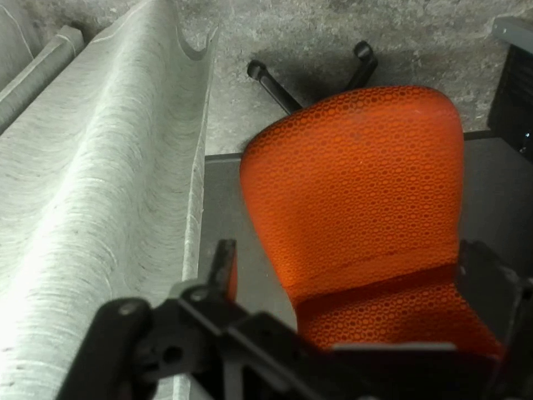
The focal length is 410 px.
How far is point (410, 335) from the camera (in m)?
0.910
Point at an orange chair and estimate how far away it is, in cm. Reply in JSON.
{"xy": [363, 178], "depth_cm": 92.4}
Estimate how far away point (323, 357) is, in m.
0.084
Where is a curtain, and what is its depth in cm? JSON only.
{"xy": [92, 166], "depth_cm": 44.4}
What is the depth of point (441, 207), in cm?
97.2
